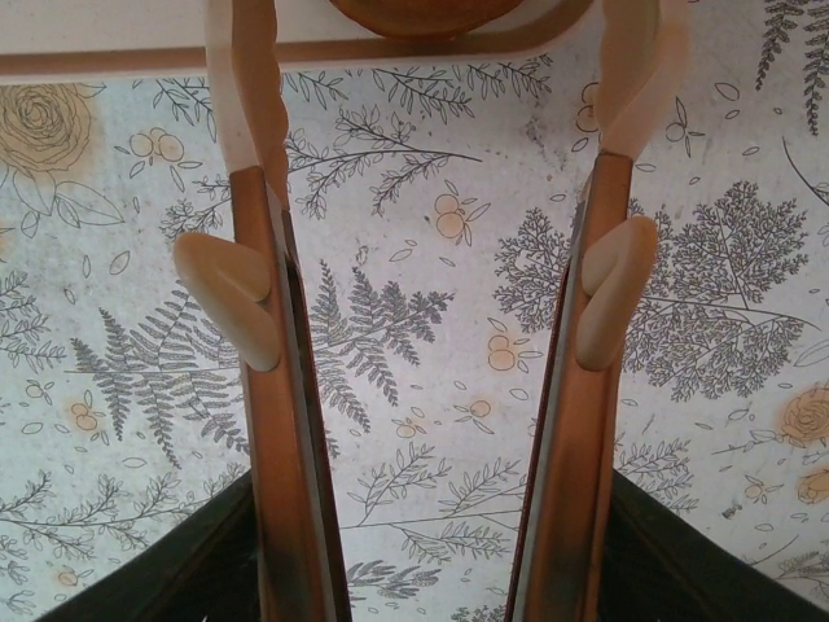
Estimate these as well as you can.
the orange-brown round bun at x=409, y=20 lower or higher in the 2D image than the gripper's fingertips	higher
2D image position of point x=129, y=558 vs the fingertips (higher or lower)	lower
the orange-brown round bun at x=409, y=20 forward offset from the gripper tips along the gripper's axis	9.5 cm
